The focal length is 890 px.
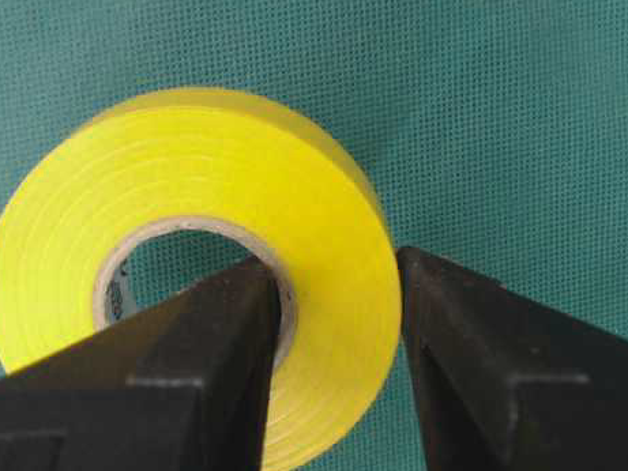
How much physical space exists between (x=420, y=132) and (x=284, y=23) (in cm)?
4.2

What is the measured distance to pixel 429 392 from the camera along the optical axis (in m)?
0.128

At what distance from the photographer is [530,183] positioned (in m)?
0.222

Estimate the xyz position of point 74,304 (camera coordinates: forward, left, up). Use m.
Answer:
(0.136, 0.037, -0.011)

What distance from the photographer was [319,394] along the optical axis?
0.462 ft

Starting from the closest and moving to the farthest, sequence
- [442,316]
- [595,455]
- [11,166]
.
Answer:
[595,455]
[442,316]
[11,166]

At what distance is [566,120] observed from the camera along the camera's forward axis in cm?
22.1

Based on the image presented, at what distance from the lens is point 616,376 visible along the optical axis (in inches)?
3.45

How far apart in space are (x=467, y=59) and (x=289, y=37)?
4.4 centimetres

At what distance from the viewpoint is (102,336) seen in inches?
4.00

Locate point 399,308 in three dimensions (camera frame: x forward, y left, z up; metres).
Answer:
(0.139, -0.013, -0.011)

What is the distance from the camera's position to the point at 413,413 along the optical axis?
228 millimetres

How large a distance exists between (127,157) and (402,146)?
0.324ft

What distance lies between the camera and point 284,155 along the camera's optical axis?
130mm

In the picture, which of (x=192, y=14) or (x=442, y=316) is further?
(x=192, y=14)

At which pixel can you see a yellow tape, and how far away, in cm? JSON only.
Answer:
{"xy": [203, 172], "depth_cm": 13.1}

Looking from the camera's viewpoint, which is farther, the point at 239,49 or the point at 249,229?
the point at 239,49
